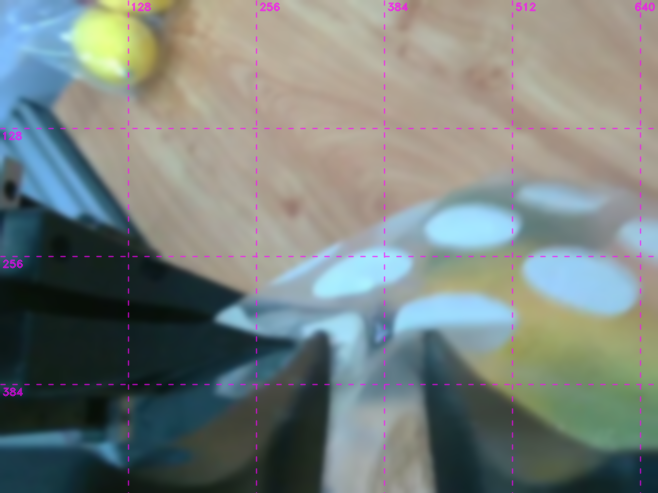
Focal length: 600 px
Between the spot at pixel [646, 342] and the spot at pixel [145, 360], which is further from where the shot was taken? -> the spot at pixel [646, 342]
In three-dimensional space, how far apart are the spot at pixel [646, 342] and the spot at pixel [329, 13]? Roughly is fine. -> roughly 34 cm
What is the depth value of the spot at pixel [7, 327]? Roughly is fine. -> roughly 16 cm
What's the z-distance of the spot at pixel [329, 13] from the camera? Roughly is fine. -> roughly 48 cm
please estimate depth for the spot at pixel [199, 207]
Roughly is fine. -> roughly 51 cm
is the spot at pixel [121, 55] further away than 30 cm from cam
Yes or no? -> yes
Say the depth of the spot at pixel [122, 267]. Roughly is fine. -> roughly 19 cm
